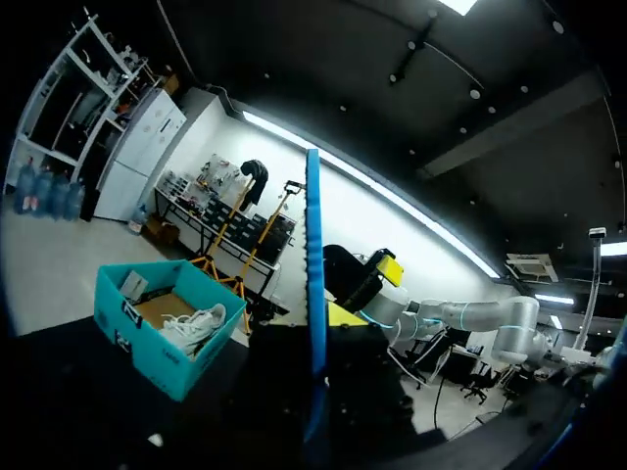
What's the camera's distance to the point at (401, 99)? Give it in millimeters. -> 2182
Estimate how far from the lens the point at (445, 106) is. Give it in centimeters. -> 184.2
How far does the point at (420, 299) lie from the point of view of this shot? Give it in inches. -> 127.7
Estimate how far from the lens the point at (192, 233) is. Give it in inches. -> 118.0
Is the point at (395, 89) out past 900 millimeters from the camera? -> Yes.
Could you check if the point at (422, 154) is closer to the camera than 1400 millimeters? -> No.
